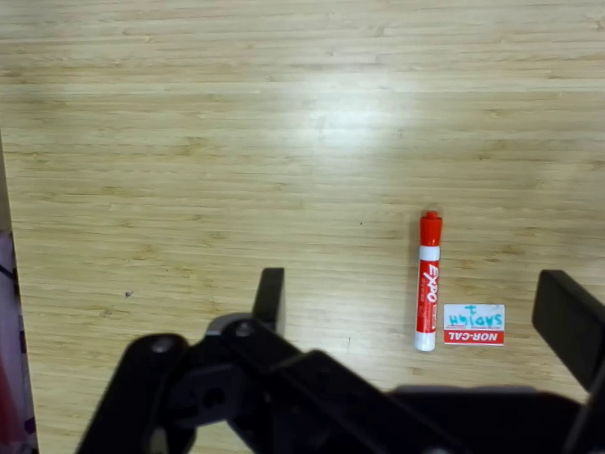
**Now find how far the small red-and-white label at (474, 325) is from the light-wood table at (174, 157). Answer in metres. Leave out the unit.**
0.309

**What's the distance from my viewpoint to the small red-and-white label at (474, 325), in metres? Leave out the unit.**
0.399

**Distance of the light-wood table at (174, 157) from the lens, in metres? Leave out the unit.**
0.431

**Which one is closer to the lens, the point at (116, 373) or the point at (213, 101), in this image?**
point at (116, 373)

**Estimate the distance from the camera to the red marker at (427, 296). Answer in metres. Leave out the unit.**
0.383

